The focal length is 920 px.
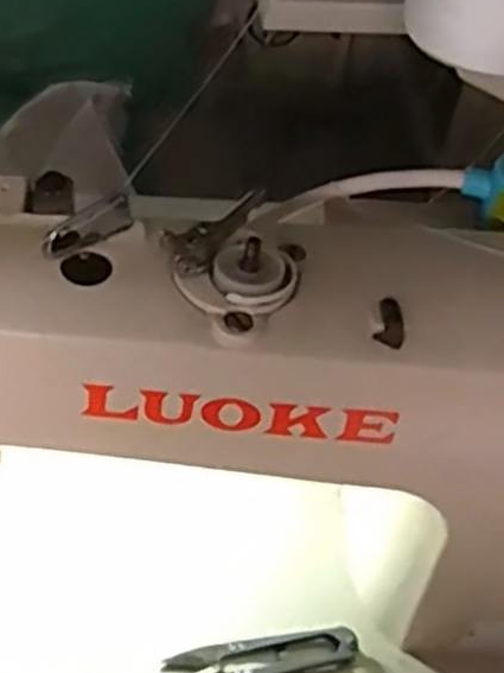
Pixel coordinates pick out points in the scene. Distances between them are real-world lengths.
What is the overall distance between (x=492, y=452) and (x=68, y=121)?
49.97 inches

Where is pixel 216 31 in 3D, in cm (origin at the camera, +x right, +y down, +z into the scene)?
(-10.1, -85.0, 252.5)

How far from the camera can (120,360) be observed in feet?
1.173

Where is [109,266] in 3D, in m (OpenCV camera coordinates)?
(-0.059, -0.029, 0.373)

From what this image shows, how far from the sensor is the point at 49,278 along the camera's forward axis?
1.199 ft

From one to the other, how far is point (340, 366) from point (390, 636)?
224 mm

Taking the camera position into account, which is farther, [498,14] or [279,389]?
[498,14]

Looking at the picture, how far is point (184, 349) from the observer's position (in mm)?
356

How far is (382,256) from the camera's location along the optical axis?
39.9cm

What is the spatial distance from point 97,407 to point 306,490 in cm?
24.0

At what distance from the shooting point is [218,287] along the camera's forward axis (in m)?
0.370

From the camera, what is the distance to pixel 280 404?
1.222ft

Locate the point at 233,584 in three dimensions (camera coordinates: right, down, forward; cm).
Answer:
(-1.3, 15.1, 57.1)

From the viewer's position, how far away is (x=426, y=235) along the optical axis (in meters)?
0.419

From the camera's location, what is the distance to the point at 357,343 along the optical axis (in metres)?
0.366

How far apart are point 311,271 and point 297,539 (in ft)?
0.788

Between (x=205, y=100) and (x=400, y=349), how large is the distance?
2.160 meters

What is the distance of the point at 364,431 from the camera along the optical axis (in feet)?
1.252

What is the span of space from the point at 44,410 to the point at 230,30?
7.734 feet
